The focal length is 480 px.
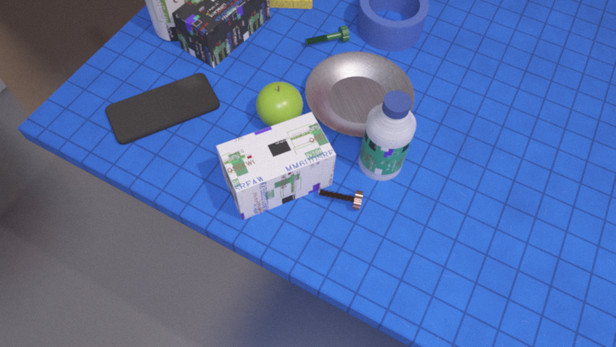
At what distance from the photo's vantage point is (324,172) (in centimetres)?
57.5

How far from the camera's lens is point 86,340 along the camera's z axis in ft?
4.54

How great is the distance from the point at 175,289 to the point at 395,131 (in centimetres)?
112.6

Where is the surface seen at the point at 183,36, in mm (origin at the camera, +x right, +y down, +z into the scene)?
(-177, -195, 690)

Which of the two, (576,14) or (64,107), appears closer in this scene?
(64,107)

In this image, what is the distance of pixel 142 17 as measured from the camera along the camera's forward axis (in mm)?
754

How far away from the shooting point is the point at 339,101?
67.5cm

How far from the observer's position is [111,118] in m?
0.65

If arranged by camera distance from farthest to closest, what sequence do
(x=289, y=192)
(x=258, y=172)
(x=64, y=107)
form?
1. (x=64, y=107)
2. (x=289, y=192)
3. (x=258, y=172)

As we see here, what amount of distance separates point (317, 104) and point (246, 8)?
0.579ft

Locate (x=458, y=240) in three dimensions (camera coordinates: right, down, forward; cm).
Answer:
(17.9, 8.0, 57.9)

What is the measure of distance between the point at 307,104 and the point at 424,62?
192 millimetres

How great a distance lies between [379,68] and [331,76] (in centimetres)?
7.1

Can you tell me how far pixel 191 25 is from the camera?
655 millimetres

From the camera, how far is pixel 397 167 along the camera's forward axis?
597mm

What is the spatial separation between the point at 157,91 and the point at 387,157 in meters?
0.33

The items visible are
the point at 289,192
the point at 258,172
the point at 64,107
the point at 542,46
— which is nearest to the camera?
the point at 258,172

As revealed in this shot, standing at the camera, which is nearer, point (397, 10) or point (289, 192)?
point (289, 192)

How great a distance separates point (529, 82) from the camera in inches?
27.78

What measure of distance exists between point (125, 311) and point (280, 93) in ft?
3.56

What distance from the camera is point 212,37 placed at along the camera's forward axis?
0.66m

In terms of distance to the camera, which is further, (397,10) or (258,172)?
(397,10)

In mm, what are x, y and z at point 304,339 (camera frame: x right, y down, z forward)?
(-11, 478, 1401)
